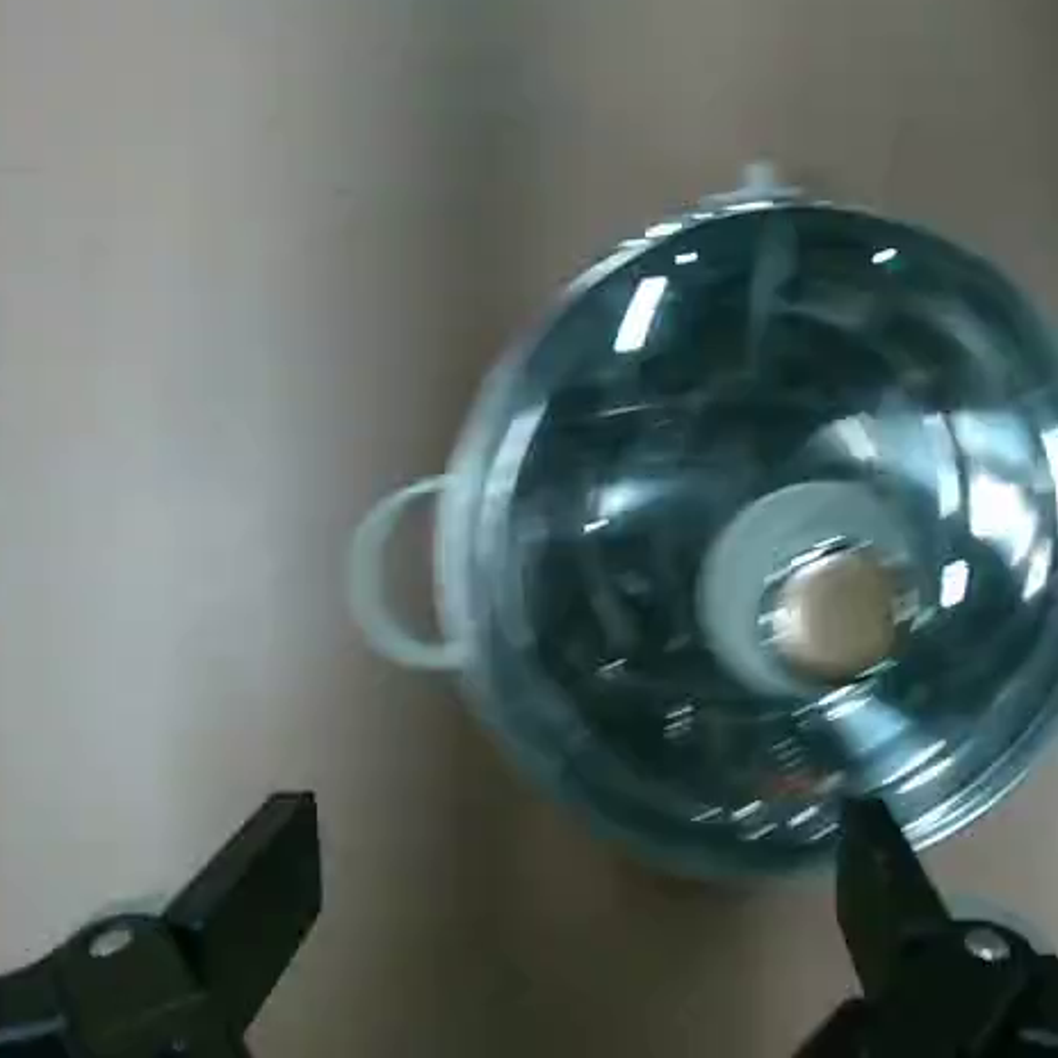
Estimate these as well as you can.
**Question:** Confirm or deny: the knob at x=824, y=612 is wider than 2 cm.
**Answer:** Yes

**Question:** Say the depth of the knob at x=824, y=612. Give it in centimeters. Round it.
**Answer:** About 24 cm

